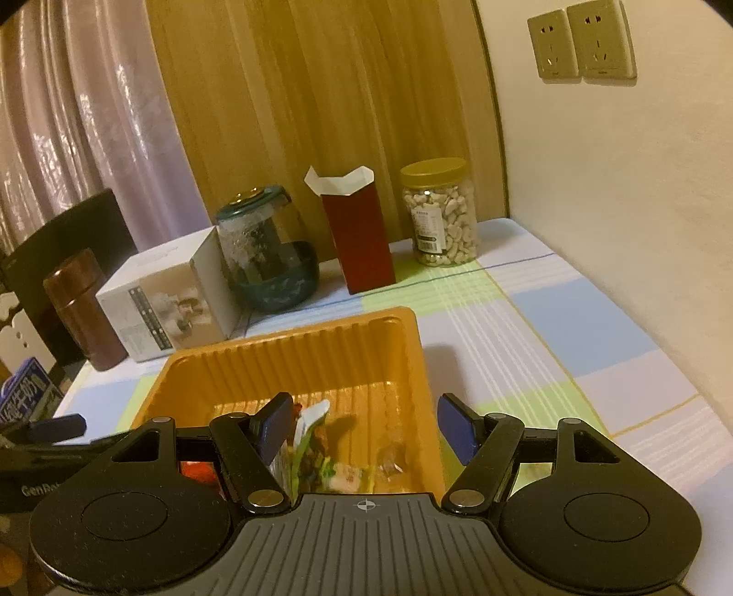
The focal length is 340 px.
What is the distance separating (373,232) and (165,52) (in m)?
0.45

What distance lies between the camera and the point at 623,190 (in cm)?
26.1

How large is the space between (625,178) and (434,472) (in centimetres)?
32.8

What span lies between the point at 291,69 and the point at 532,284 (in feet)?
1.48

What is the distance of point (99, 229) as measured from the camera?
68.4cm

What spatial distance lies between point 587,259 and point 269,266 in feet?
1.35

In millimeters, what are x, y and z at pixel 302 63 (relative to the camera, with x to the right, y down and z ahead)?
(-91, -370, 396)

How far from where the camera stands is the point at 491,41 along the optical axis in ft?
1.23

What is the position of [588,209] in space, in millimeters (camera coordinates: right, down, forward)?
(269, -130, 337)

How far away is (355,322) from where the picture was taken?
0.30m

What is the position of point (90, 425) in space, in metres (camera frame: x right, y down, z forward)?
(-0.395, 0.155, 0.357)

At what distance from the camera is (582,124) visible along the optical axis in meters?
0.28

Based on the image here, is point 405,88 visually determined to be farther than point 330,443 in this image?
Yes

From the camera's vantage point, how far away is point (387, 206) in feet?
1.76

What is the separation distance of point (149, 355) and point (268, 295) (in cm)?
22.0

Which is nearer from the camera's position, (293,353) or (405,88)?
(293,353)

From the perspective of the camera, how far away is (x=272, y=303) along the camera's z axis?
0.46 meters

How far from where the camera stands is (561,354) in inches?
11.53

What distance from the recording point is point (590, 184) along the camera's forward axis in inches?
12.39

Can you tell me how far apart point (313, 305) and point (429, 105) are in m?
0.35

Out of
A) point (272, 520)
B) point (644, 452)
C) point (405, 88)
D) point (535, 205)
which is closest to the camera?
point (272, 520)

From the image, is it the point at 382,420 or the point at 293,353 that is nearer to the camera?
the point at 382,420

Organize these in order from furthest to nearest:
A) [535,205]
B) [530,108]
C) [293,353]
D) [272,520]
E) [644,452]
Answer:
[535,205], [530,108], [293,353], [644,452], [272,520]
